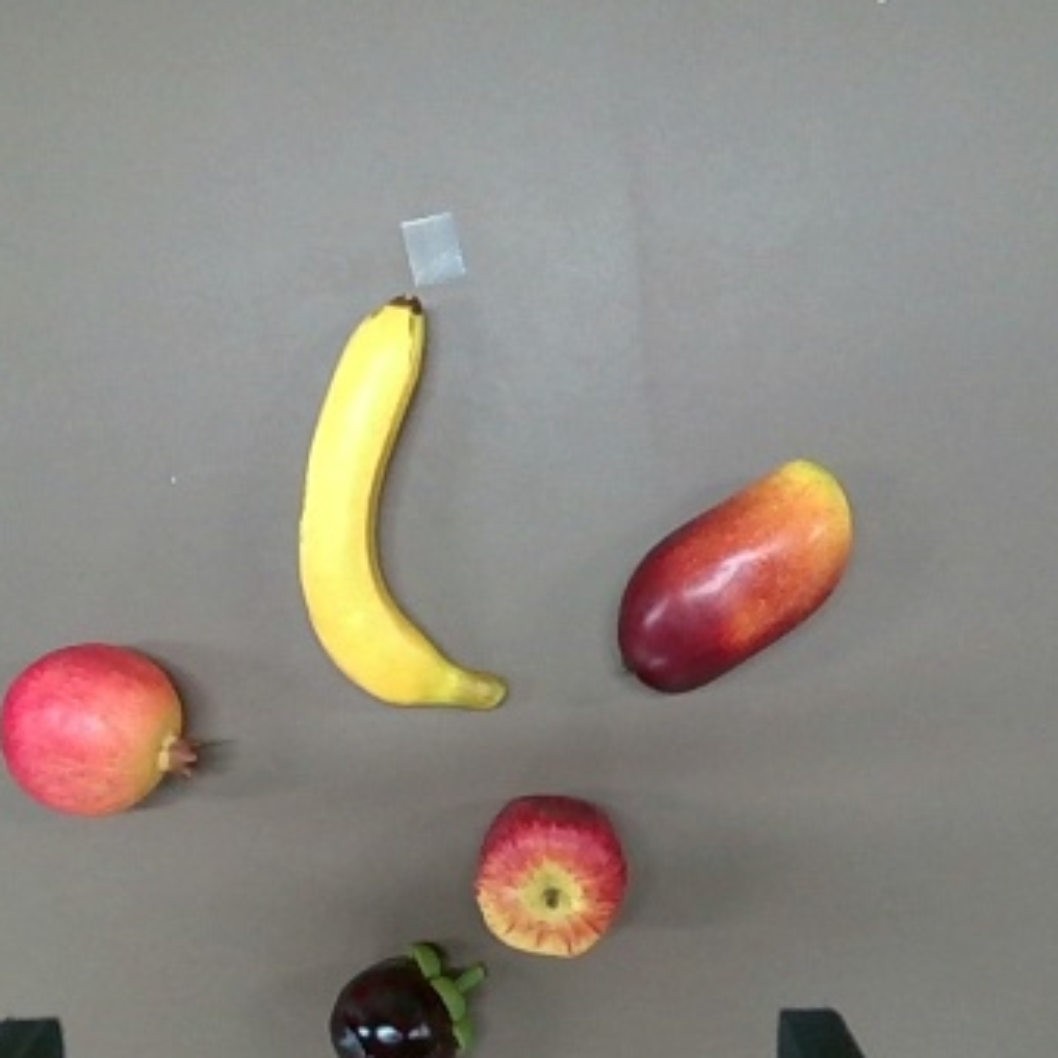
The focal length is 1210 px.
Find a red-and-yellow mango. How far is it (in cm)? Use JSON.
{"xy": [738, 578], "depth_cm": 50.8}
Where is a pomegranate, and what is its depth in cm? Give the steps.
Pixel: (95, 728)
Opposite edges: (3, 757), (182, 703)
Span in the image = sqrt((182 - 3)**2 + (757 - 703)**2) = 187 px
Real span ~ 7.9 cm
Depth = focal length * real span / span in the image = 1210 * 7.9 / 187 = 51.1 cm
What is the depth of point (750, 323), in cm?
55.1
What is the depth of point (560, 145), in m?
0.546
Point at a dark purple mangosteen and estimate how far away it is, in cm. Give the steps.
Pixel: (404, 1022)
Opposite edges: (340, 989), (466, 1045)
Span in the image = sqrt((466 - 340)**2 + (1045 - 989)**2) = 138 px
Real span ~ 6.3 cm
Depth = focal length * real span / span in the image = 1210 * 6.3 / 138 = 55.2 cm
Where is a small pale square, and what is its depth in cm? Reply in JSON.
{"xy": [432, 251], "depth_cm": 55.4}
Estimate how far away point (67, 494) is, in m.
0.574
